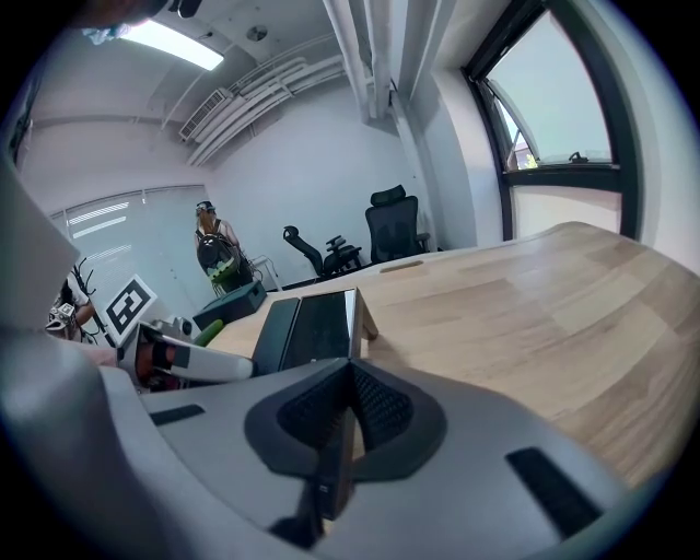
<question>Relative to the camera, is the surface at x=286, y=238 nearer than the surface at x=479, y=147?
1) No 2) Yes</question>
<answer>1</answer>
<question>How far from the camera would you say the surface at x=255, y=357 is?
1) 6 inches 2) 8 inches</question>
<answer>1</answer>
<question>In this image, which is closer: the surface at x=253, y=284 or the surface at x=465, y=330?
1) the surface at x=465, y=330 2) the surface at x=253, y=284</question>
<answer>1</answer>
